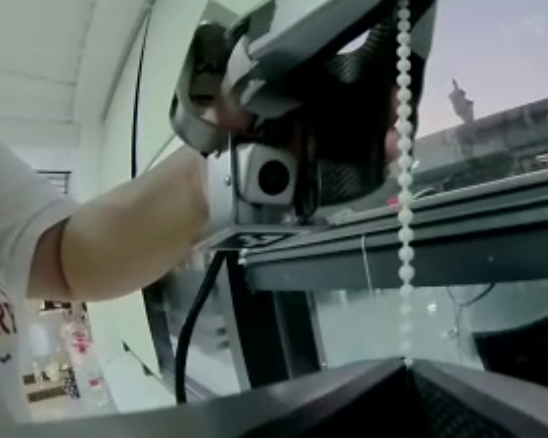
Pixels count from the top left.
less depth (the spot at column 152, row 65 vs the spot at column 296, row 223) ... spot at column 296, row 223
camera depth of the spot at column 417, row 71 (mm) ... 124
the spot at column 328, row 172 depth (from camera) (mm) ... 163
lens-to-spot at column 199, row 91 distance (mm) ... 184
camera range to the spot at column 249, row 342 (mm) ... 808
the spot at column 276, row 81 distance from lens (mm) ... 147
